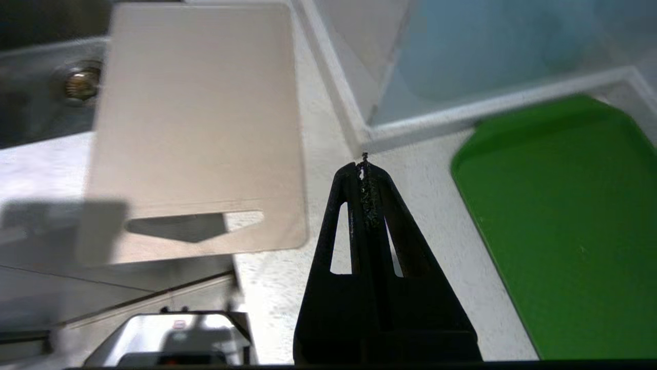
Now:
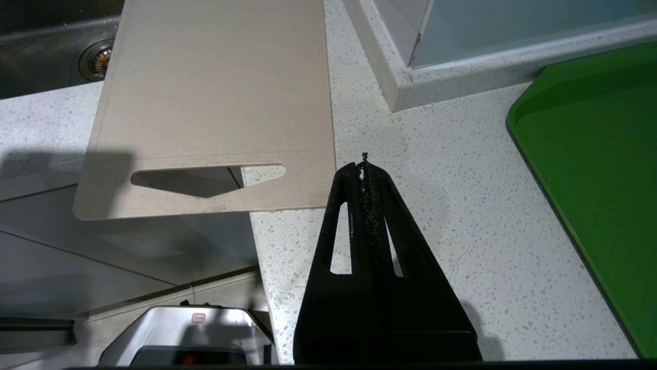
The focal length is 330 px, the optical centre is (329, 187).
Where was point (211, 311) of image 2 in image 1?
[192, 317]
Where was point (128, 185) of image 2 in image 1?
[124, 232]
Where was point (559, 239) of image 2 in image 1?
[487, 268]
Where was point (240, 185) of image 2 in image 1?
[224, 229]
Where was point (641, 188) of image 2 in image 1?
[551, 223]
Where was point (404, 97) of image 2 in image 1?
[364, 149]
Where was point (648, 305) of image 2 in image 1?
[549, 319]
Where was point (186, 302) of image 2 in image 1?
[165, 308]
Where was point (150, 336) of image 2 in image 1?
[132, 344]
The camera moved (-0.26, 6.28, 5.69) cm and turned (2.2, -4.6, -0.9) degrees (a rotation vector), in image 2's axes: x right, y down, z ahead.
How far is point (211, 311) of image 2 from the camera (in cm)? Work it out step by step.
In image 1: (192, 317)
Lens distortion: small
With the camera's turn undone = (192, 317) rotated by (-2.2, 4.6, 0.9) degrees = (218, 326)
Shift in y = 326 - 311 = 15 px
Pixels from centre = 326 - 187 = 139 px
Depth = (focal length * move down - pixels from centre * move ahead) / shift = (330 * 6.28 - 139 * 5.69) / 15 = (2072.4 - 790.91) / 15 = 1281.49 / 15 = 85.4 cm
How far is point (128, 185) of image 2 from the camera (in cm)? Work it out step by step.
In image 1: (124, 232)
Lens distortion: small
With the camera's turn undone = (124, 232) rotated by (-2.2, 4.6, 0.9) degrees = (157, 240)
Shift in y = 240 - 185 = 55 px
Pixels from centre = 240 - 187 = 53 px
Depth = (focal length * move down - pixels from centre * move ahead) / shift = (330 * 6.28 - 53 * 5.69) / 55 = (2072.4 - 301.57) / 55 = 1770.83 / 55 = 32.2 cm
